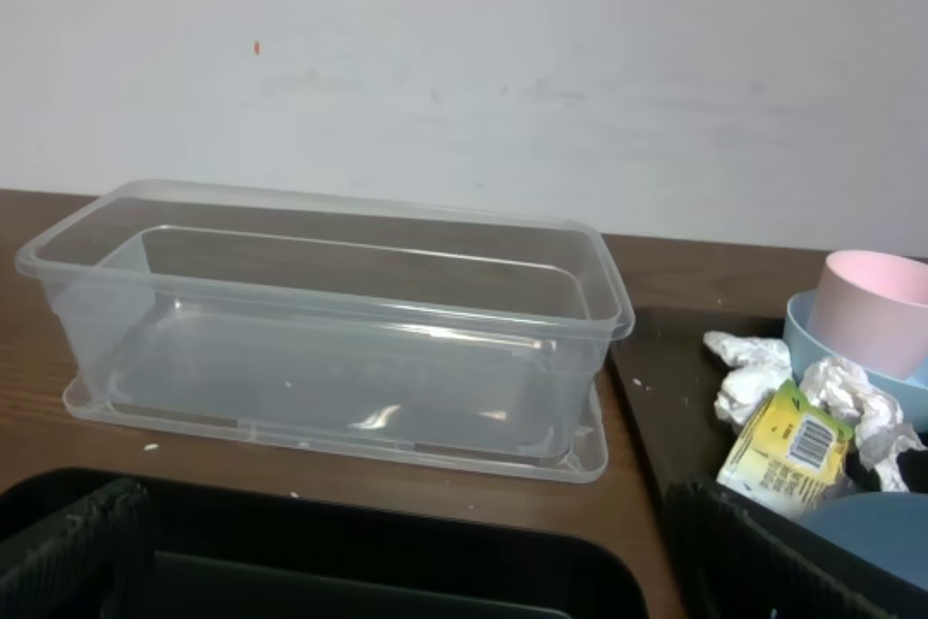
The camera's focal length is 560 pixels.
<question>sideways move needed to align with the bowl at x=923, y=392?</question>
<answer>Right 0.299 metres.</answer>
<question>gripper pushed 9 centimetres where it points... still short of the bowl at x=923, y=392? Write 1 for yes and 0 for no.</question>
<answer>1</answer>
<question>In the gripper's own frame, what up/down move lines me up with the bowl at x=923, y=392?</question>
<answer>Down 0.110 metres.</answer>
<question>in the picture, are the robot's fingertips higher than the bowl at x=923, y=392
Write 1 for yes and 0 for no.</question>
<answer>0.</answer>
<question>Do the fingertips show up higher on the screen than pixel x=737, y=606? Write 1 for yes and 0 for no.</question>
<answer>1.</answer>
